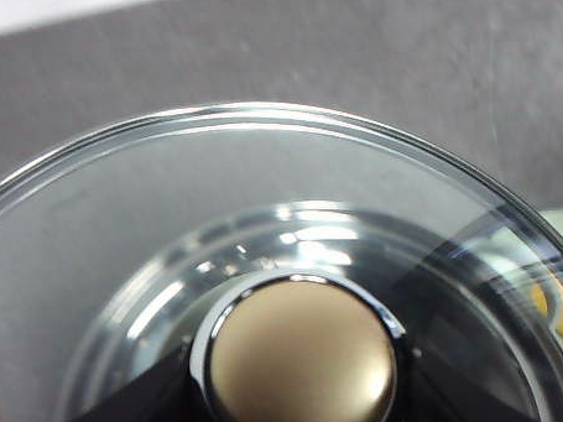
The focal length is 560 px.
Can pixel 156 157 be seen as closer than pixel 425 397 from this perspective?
No

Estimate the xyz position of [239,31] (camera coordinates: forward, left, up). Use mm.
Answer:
(672, 49, 209)

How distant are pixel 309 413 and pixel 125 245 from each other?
4.01 inches

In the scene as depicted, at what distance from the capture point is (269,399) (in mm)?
101

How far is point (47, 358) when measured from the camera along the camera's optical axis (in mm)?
168

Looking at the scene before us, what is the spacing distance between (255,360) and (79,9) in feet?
2.142

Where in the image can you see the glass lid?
(78, 251)

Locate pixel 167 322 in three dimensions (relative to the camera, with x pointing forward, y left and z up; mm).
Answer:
(164, 33, -33)

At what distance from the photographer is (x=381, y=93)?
612 millimetres

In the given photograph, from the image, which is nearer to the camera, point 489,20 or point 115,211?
point 115,211

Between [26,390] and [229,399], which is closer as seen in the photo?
[229,399]

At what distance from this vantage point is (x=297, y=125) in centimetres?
19.7

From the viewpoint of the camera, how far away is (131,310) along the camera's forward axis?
0.172m

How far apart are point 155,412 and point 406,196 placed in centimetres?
11.9

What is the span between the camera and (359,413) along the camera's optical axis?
0.100 m

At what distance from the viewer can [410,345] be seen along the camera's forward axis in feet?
0.390

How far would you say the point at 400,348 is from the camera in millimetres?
117
